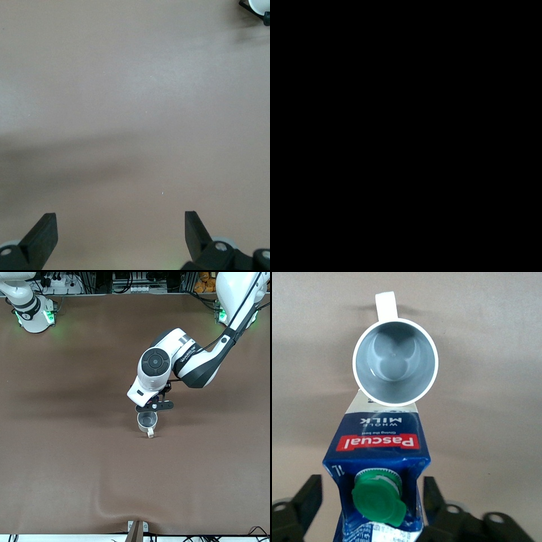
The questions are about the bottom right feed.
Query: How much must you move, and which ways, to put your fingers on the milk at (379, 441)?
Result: 0.005 meters to the right, 0.041 meters up, 0.007 meters back
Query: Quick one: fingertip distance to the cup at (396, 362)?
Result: roughly 0.185 meters
